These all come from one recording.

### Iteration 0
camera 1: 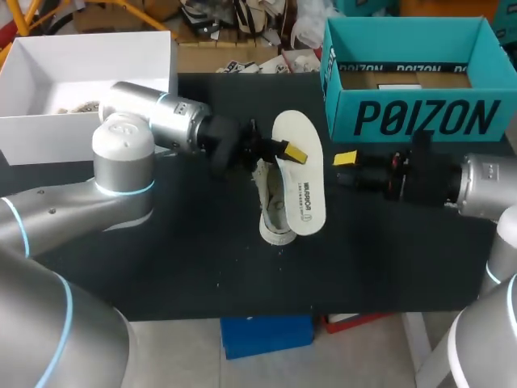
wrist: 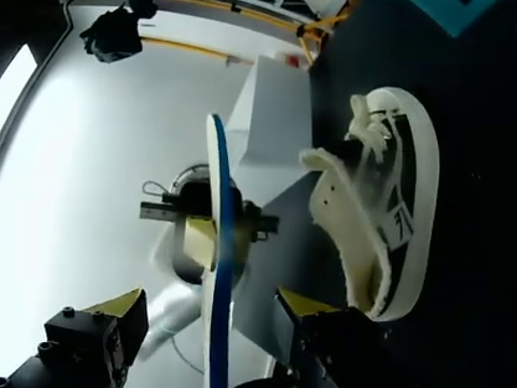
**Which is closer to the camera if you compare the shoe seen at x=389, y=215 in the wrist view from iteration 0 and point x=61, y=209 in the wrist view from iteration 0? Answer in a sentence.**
From the camera's viewpoint, the closer of the shoe seen at x=389, y=215 in the wrist view from iteration 0 and point x=61, y=209 in the wrist view from iteration 0 is the shoe seen at x=389, y=215 in the wrist view from iteration 0.

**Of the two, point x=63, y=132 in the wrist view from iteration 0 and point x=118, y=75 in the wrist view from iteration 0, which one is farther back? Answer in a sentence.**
Between point x=63, y=132 in the wrist view from iteration 0 and point x=118, y=75 in the wrist view from iteration 0, the one lying at greater depth is point x=118, y=75 in the wrist view from iteration 0.


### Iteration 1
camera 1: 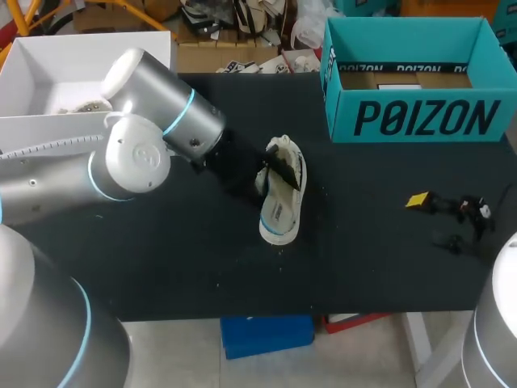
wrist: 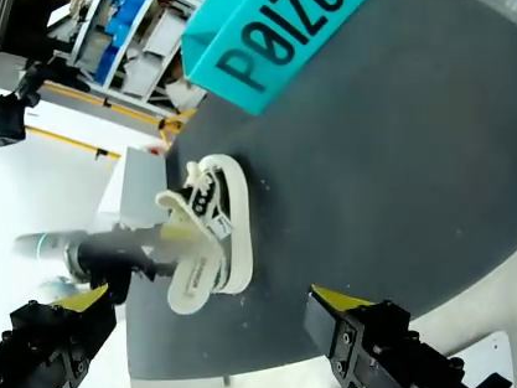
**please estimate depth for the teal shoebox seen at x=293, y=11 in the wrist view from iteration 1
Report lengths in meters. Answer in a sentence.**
Along the camera's viewing axis, the teal shoebox seen at x=293, y=11 in the wrist view from iteration 1 is 0.3 m out.

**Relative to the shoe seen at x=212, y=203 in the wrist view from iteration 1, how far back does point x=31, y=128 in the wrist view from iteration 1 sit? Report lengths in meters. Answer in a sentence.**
Along the optical axis, point x=31, y=128 in the wrist view from iteration 1 is offset behind the shoe seen at x=212, y=203 in the wrist view from iteration 1 by 0.8 m.


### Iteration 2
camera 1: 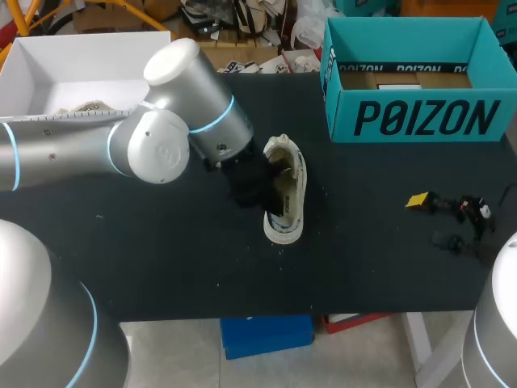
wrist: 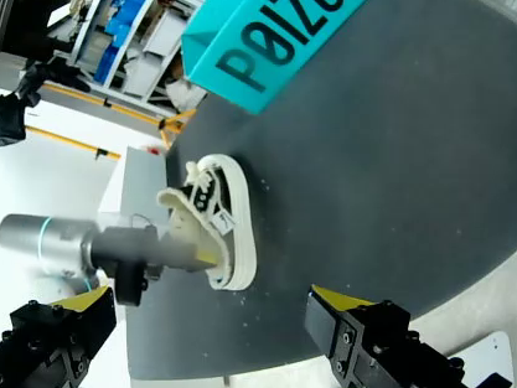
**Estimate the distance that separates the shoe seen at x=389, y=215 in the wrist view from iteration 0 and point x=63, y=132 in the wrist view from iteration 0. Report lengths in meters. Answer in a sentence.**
The direct distance between the shoe seen at x=389, y=215 in the wrist view from iteration 0 and point x=63, y=132 in the wrist view from iteration 0 works out to 2.1 m.

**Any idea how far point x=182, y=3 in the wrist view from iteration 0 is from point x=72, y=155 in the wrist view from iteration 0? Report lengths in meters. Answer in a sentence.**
A string stretched from point x=182, y=3 in the wrist view from iteration 0 to point x=72, y=155 in the wrist view from iteration 0 would measure 1.6 m.

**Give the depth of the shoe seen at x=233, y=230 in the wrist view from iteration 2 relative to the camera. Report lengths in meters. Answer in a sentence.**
The distance from the camera to the shoe seen at x=233, y=230 in the wrist view from iteration 2 comes out to 0.4 m.

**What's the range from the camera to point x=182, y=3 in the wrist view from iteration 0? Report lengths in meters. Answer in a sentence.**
The z-distance from the camera to point x=182, y=3 in the wrist view from iteration 0 is 1.8 m.

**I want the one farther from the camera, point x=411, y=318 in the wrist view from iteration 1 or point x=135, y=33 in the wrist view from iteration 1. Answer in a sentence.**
Between point x=411, y=318 in the wrist view from iteration 1 and point x=135, y=33 in the wrist view from iteration 1, the object deeper in the scene is point x=135, y=33 in the wrist view from iteration 1.

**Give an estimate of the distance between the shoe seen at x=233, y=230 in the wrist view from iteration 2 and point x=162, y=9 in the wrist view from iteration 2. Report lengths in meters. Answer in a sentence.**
The estimated distance from point x=162, y=9 in the wrist view from iteration 2 to the shoe seen at x=233, y=230 in the wrist view from iteration 2 is 2.3 m.

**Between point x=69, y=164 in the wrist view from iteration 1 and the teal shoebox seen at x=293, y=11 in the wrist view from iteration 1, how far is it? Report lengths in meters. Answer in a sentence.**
The teal shoebox seen at x=293, y=11 in the wrist view from iteration 1 and point x=69, y=164 in the wrist view from iteration 1 sit about 2.1 m from each other.

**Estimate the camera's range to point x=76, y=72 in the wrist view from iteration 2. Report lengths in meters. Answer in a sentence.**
Along the camera's viewing axis, point x=76, y=72 in the wrist view from iteration 2 is 1.7 m out.

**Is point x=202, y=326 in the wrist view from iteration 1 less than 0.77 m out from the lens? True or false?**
true

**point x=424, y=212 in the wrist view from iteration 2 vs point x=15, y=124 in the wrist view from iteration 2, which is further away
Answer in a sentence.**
Between point x=424, y=212 in the wrist view from iteration 2 and point x=15, y=124 in the wrist view from iteration 2, the more distant from the lens is point x=15, y=124 in the wrist view from iteration 2.

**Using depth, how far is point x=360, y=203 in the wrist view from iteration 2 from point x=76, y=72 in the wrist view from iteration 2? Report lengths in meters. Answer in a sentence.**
Between point x=360, y=203 in the wrist view from iteration 2 and point x=76, y=72 in the wrist view from iteration 2, the distance is 2.4 m.

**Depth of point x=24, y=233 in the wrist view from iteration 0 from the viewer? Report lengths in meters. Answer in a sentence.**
Looking through the camera, point x=24, y=233 in the wrist view from iteration 0 is about 1.2 m away.

